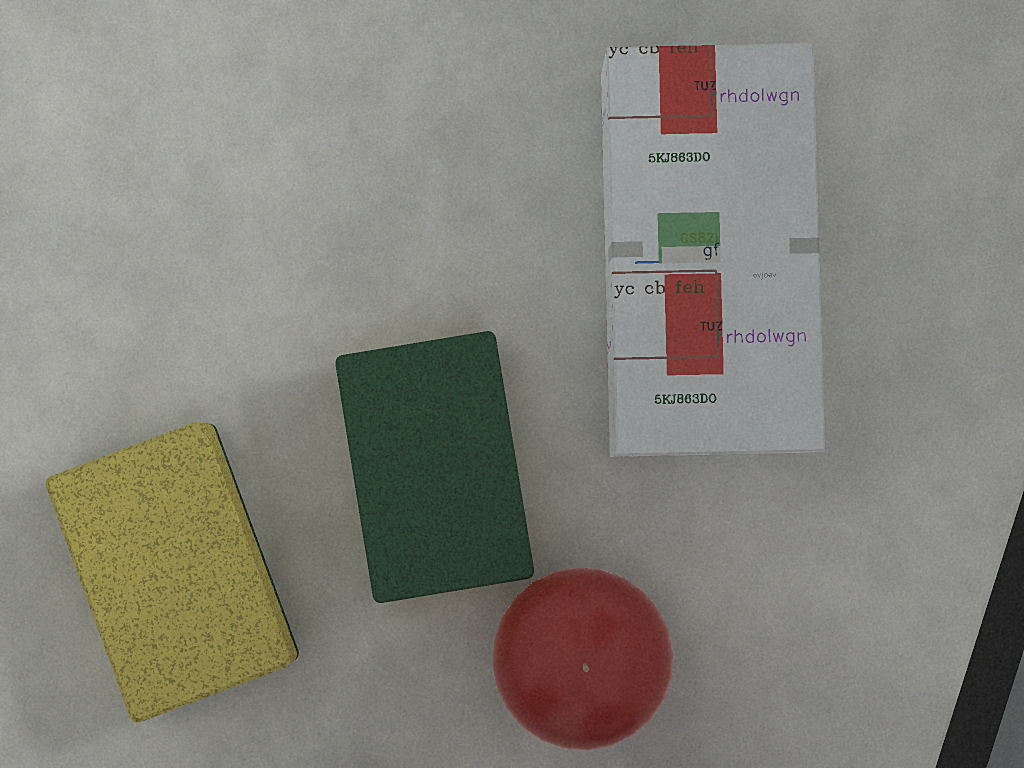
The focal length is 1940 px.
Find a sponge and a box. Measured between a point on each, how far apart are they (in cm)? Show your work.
Sponge: pixel (172, 570), depth ≈ 82.2 cm
Box: pixel (712, 250), depth ≈ 80.3 cm
Offset in the image plane ≈ 26.3 cm
Depth offset = 82.2 − 80.3 = 1.9 cm
Total distance = √(offset in the image plane² + depth offset²) = √(26.3² + 1.9²) = 26.4 cm
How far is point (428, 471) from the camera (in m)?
0.82
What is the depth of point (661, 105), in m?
0.81
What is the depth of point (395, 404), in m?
0.83
